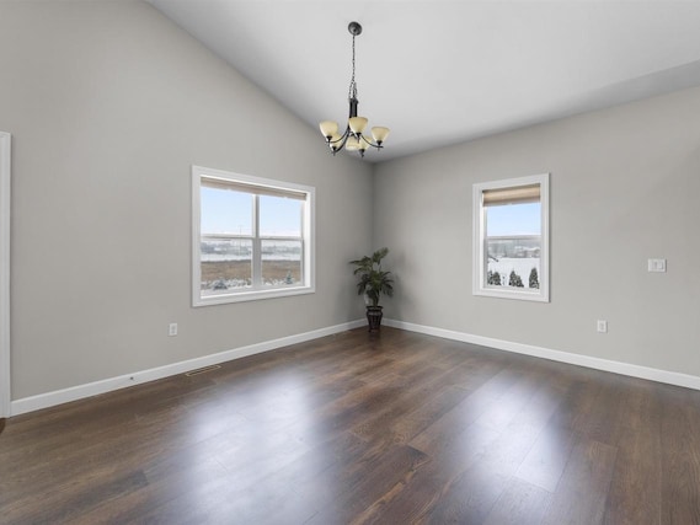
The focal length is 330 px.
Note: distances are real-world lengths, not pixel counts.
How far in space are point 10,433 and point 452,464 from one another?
3.01 meters

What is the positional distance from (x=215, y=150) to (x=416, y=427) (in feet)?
11.2

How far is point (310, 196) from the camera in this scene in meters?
4.71

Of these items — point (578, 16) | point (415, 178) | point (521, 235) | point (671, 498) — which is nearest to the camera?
point (671, 498)

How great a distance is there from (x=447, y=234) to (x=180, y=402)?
3.79 m

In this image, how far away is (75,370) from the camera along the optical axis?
2878mm

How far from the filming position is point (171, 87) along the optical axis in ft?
11.2

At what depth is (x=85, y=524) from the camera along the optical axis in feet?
5.09

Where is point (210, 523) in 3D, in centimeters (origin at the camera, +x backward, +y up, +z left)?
(-156, -122, 65)

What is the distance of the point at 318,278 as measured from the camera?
15.9 feet

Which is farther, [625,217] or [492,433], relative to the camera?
[625,217]

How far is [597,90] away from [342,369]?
12.3ft

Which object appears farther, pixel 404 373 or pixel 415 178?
pixel 415 178

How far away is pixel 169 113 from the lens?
133 inches

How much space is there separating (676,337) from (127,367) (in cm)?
519

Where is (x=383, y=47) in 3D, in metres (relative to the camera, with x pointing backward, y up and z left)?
(-3.13, 2.03, -0.32)

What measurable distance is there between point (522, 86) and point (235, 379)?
4.06 m

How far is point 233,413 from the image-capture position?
8.57 feet

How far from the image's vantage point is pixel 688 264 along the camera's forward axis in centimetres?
302

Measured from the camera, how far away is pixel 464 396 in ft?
9.43

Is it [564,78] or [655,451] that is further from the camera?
[564,78]

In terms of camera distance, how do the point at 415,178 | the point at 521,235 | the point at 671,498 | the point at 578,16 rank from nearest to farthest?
the point at 671,498, the point at 578,16, the point at 521,235, the point at 415,178

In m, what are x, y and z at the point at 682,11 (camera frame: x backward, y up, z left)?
(-2.29, 1.76, -2.33)
